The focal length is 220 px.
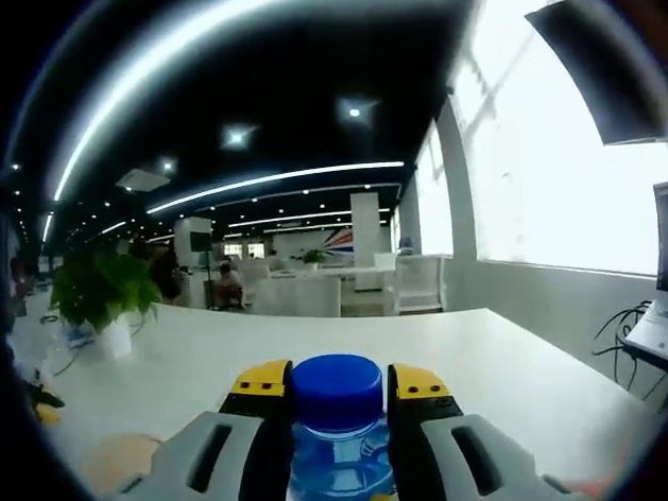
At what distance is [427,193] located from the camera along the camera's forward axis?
3405 millimetres

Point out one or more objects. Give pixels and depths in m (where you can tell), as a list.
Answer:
- wide white tabletop (348,332): 0.699 m
- ceiling (258,90): 2.009 m
- leafy potted plant (99,297)

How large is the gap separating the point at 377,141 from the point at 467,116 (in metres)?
1.97

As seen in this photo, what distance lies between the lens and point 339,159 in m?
3.86

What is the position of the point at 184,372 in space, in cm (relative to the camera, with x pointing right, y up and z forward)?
(-35.8, -28.2, 38.5)

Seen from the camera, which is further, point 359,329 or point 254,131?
point 254,131

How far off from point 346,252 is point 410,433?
491.7cm

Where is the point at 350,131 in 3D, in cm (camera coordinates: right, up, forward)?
(24.5, 182.3, 307.3)

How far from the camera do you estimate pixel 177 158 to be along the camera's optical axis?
2807 millimetres

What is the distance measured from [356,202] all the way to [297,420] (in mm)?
5225

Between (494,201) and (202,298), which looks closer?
(494,201)

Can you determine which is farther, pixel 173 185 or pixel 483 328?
pixel 173 185

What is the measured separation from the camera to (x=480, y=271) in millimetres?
1664

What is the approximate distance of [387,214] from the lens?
5473 mm

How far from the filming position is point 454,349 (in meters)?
0.47

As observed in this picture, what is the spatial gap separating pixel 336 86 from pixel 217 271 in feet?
12.68

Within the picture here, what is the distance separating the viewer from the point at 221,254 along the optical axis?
197.68 inches

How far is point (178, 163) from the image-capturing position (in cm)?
294.3
